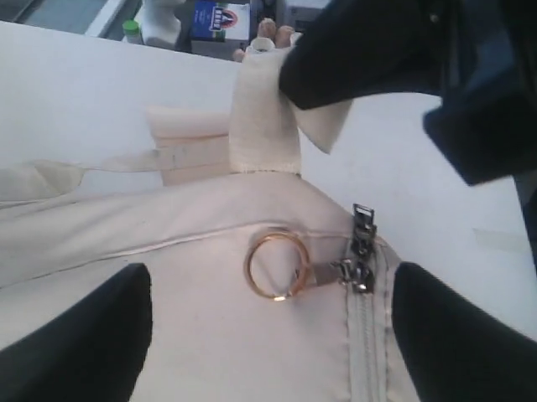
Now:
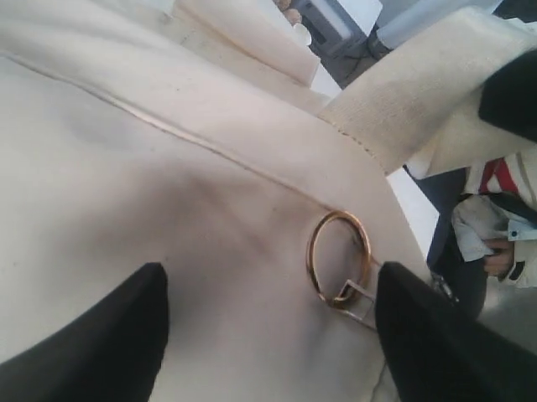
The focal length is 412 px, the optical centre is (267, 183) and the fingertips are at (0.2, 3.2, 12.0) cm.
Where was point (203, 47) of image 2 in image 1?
[184, 152]
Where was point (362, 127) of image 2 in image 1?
[256, 162]
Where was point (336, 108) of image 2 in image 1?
[234, 162]
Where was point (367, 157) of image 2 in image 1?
[276, 175]
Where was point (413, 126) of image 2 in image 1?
[277, 142]
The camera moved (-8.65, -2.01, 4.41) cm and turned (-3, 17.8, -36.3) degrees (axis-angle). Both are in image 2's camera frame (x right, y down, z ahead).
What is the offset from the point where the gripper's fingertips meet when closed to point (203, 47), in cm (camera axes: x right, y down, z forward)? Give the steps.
In image 1: (184, 152)
Lens distortion: small
Without the rotation = (184, 152) rotated by (3, -17.8, 36.3) degrees = (93, 36)
Shift in x = 93 - 203 = -110 px
Pixels from centre = 93 - 267 = -174 px
Depth = (focal length · move right - pixels from centre · move ahead) / shift = (412 · (-8.65) - (-174) · 4.41) / (-110) = (-3563.8 - (-767.34)) / (-110) = -2796.46 / (-110) = 25.4 cm
Right of the camera = (x - centre x) · depth / focal length = (203 - 267) · 25.4 / 412 = -3.9 cm
Down from the camera = (y - centre y) · depth / focal length = (47 - 183) · 25.4 / 412 = -8.4 cm
Offset = (right, down, depth) - fingertips = (-3.9, -8.4, 25.4) - (0.2, 3.2, 12.0) = (-4.1, -11.6, 13.4) cm
Between the fingers? no
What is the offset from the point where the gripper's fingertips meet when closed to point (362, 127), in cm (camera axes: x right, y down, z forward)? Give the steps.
In image 1: (256, 162)
Lens distortion: small
Without the rotation = (256, 162) rotated by (3, -17.8, 36.3) degrees = (154, 96)
Shift in x = 154 - 362 = -208 px
Pixels from centre = 154 - 267 = -113 px
Depth = (focal length · move right - pixels from centre · move ahead) / shift = (412 · (-8.65) - (-113) · 4.41) / (-208) = (-3563.8 - (-498.33)) / (-208) = -3065.47 / (-208) = 14.7 cm
Right of the camera = (x - centre x) · depth / focal length = (362 - 267) · 14.7 / 412 = 3.4 cm
Down from the camera = (y - centre y) · depth / focal length = (127 - 183) · 14.7 / 412 = -2.0 cm
Offset = (right, down, depth) - fingertips = (3.4, -2.0, 14.7) - (0.2, 3.2, 12.0) = (3.2, -5.2, 2.7) cm
Between the fingers? no
